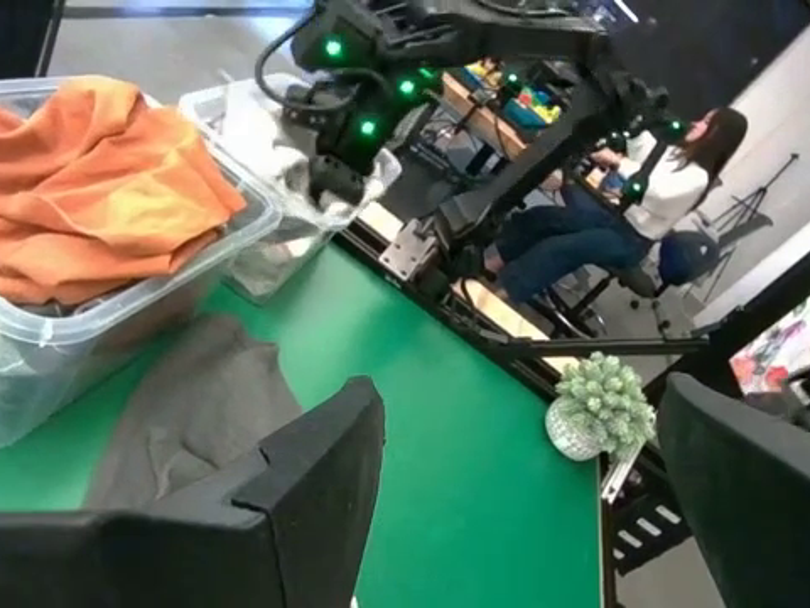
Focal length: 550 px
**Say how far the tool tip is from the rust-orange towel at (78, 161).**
41.6 centimeters

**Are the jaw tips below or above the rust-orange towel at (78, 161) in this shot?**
below

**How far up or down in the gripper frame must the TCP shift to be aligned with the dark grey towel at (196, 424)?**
19.5 centimeters down

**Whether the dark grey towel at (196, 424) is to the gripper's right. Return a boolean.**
false

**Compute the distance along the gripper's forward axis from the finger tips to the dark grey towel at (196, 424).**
30.4 centimeters

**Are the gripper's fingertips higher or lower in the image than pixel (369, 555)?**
higher

